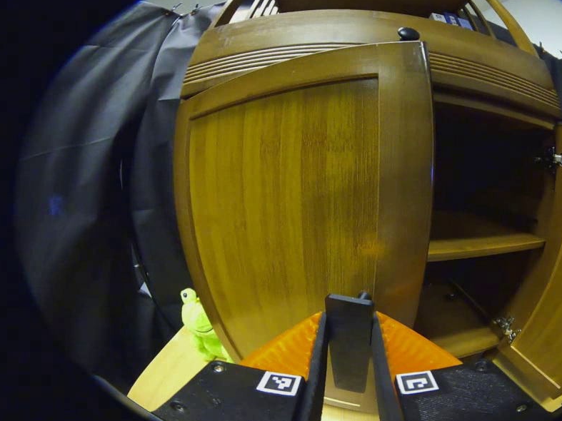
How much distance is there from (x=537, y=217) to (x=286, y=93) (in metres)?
0.41

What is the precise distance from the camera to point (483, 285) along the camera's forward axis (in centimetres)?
34.2

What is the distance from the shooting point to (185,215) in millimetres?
262

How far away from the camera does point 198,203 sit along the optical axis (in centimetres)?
24.5

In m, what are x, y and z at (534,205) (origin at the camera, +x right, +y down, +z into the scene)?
(0.388, -0.010, 0.190)

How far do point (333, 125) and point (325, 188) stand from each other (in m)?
0.05

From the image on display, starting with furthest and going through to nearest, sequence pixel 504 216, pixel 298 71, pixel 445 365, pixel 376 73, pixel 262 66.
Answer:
1. pixel 504 216
2. pixel 262 66
3. pixel 298 71
4. pixel 376 73
5. pixel 445 365

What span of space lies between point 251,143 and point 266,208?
6.4cm

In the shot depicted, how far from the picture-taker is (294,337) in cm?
10.8

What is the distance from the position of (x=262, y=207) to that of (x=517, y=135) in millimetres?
435

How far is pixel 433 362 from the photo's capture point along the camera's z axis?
63 mm

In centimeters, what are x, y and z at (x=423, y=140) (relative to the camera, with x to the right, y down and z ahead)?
(8.5, -5.0, 11.4)

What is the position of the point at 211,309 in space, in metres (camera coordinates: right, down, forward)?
(-0.112, 0.157, 0.295)

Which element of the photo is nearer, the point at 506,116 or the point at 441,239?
the point at 506,116

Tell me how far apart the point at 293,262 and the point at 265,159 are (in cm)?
10.1

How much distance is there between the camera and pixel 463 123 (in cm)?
24.7

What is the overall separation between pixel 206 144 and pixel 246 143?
57 millimetres

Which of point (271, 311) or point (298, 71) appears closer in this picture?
point (298, 71)

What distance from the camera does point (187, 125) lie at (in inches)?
9.10

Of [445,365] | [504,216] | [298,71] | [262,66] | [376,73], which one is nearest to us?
[445,365]

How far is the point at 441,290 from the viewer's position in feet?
1.59

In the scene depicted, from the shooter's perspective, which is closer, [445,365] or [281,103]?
[445,365]

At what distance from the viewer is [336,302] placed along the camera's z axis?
0.12 metres
